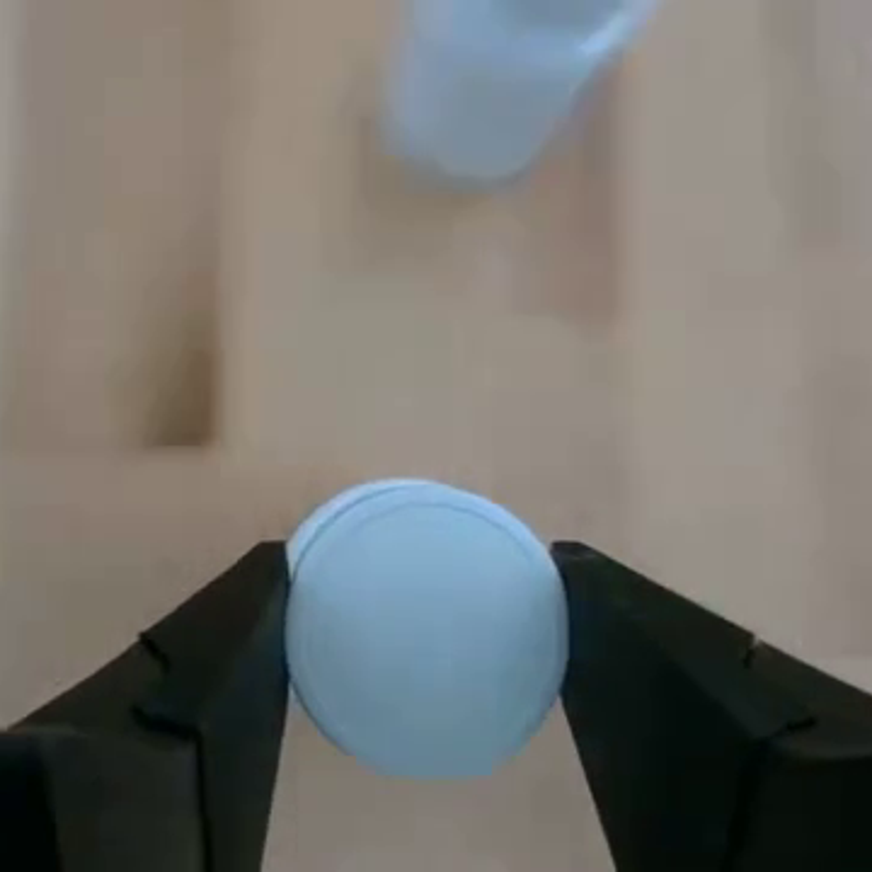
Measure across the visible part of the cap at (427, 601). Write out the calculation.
True span ~ 3.4 cm
Opposite edges: (427, 483), (427, 776)
Span in pixels = 776 - 483 = 293 px
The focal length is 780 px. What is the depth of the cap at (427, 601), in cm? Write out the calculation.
Depth = focal length * true span / span in pixels = 780 * 3.4 / 293 = 9.1 cm
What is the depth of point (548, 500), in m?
0.18
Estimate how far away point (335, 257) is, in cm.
18.2
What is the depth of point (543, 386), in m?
0.18
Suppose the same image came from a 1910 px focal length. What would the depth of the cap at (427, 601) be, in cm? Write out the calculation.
Depth = focal length * true span / span in pixels = 1910 * 3.4 / 293 = 22.2 cm
